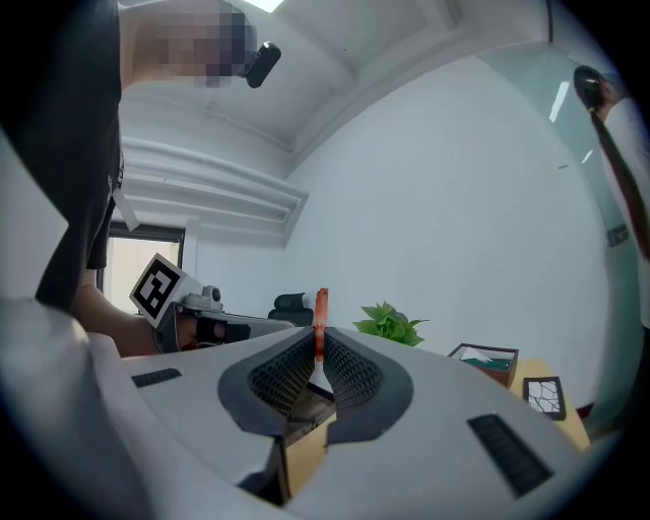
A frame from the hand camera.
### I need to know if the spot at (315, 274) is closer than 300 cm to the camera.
yes

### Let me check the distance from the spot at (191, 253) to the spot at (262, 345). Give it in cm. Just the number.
148.2

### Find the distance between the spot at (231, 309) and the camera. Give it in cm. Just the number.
123.2

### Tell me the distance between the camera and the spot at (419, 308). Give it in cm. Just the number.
75.6

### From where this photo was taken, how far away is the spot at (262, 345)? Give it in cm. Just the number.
7.2

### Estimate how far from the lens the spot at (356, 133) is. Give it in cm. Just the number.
112.7

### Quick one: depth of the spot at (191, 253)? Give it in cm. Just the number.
106.6

